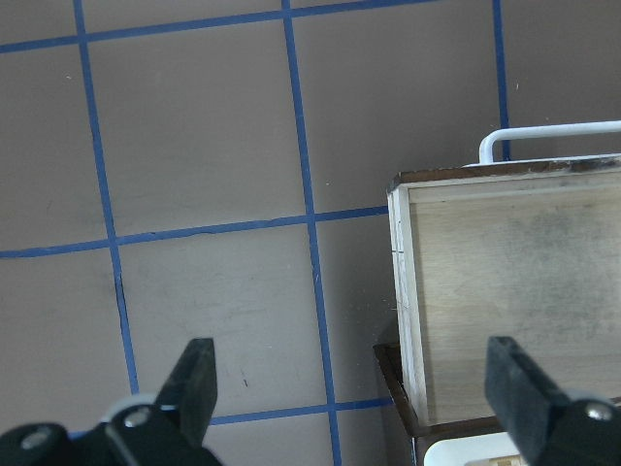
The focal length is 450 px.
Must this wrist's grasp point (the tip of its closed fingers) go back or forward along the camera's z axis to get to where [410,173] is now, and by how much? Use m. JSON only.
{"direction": "forward", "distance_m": 0.209}

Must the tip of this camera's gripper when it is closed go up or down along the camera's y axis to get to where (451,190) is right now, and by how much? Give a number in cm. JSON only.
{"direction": "up", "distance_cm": 7.6}

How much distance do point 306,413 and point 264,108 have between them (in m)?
0.373

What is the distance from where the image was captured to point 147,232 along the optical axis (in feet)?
1.779

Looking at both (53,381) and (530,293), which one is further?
(53,381)

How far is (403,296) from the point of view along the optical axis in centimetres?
41.1

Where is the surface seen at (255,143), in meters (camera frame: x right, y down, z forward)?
(-0.073, -0.105, 0.535)

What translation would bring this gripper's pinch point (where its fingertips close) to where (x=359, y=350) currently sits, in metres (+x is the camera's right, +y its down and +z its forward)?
(0.040, 0.107, 0.396)

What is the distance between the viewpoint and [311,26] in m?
0.525

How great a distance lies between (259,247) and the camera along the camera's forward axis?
1.787 ft

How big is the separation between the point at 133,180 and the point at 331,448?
1.335 feet

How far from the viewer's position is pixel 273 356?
555mm

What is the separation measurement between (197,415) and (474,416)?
1.226 ft

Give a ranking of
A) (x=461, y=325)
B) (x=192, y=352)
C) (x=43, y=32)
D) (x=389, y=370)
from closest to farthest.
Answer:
(x=192, y=352)
(x=461, y=325)
(x=389, y=370)
(x=43, y=32)

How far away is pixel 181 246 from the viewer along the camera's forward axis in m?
0.544

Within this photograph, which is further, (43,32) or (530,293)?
(43,32)

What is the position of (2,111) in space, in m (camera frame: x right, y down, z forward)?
(-0.370, -0.142, 0.529)

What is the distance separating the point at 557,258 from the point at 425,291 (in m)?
0.130

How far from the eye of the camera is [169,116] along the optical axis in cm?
53.2

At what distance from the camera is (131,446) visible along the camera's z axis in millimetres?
88

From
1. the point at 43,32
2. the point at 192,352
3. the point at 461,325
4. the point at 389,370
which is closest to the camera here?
the point at 192,352

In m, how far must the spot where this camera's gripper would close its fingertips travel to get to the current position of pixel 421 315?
0.287

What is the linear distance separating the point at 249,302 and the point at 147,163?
20.4 centimetres

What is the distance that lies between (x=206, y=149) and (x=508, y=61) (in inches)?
14.57

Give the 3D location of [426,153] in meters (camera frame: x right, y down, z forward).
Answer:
(0.129, -0.093, 0.538)

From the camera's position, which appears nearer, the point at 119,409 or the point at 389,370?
the point at 389,370

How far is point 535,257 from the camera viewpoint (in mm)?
432
